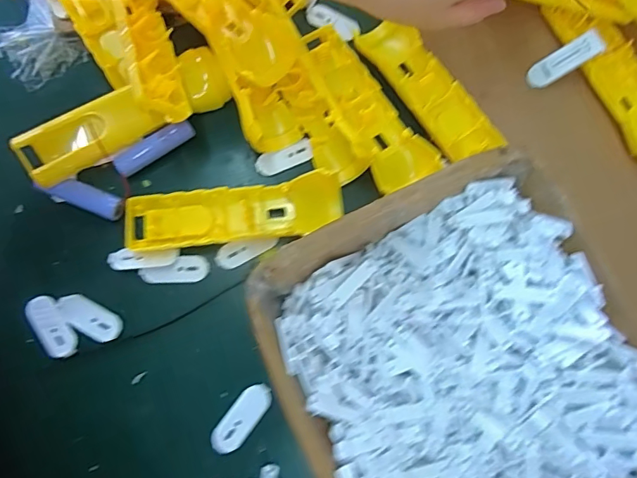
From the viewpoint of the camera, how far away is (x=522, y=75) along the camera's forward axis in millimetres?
386

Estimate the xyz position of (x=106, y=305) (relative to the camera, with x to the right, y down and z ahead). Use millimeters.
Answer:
(-160, 50, 349)

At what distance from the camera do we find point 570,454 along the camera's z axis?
27.9cm

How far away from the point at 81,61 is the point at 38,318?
0.217 meters

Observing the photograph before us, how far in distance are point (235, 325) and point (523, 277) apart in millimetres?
206

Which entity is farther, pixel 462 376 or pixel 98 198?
pixel 98 198

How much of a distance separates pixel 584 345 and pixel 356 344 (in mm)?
139

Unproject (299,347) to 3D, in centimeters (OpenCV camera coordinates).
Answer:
(-1.2, 7.0, 29.8)

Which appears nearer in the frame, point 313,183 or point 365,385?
point 365,385

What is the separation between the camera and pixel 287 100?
380mm

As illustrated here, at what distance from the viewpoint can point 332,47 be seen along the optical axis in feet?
1.252

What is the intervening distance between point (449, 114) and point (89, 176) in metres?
0.291

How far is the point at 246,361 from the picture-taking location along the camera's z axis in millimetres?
342

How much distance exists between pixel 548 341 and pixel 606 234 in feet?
0.474

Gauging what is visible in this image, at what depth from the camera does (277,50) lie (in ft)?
1.141

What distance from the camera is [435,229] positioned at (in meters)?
0.313

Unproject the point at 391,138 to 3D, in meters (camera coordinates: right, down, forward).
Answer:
(0.059, -0.083, 0.372)

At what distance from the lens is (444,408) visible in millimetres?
296

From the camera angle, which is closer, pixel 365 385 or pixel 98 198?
pixel 365 385

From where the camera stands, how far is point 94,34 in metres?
0.386

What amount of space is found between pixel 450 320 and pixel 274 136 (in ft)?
0.662
